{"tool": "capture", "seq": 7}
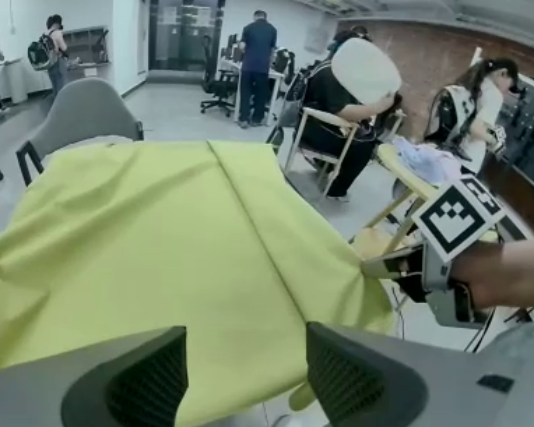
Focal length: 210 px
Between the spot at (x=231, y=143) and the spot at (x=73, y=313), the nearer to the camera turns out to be the spot at (x=73, y=313).
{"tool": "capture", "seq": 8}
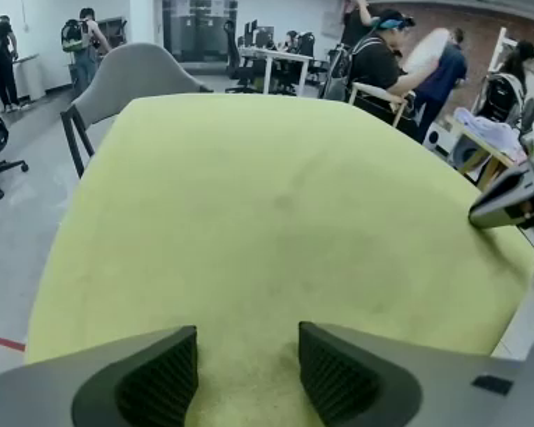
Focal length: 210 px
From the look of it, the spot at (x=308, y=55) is 2.824 meters from the camera.
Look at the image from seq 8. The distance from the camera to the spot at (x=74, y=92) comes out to 2.115 meters.
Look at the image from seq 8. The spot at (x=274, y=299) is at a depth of 0.109 meters.
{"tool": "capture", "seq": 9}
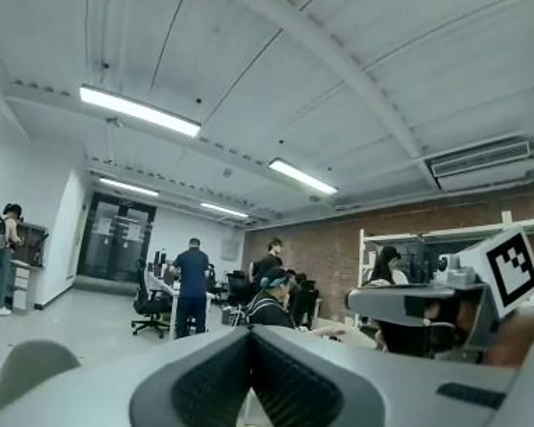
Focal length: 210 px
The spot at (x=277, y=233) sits 5.777 meters from the camera.
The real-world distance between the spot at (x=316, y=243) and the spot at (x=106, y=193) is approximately 5.435 meters.
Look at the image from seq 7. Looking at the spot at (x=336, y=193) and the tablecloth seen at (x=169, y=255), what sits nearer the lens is the tablecloth seen at (x=169, y=255).
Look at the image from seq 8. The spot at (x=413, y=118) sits 1.305 meters from the camera.
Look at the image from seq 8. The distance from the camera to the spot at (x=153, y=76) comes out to 0.705 meters.
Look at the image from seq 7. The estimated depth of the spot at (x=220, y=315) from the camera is 0.244 meters.
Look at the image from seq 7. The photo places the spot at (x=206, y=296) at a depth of 0.259 meters.
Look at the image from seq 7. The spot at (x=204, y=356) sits 0.201 meters from the camera.
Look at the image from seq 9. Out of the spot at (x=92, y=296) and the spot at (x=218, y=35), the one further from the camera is the spot at (x=92, y=296).
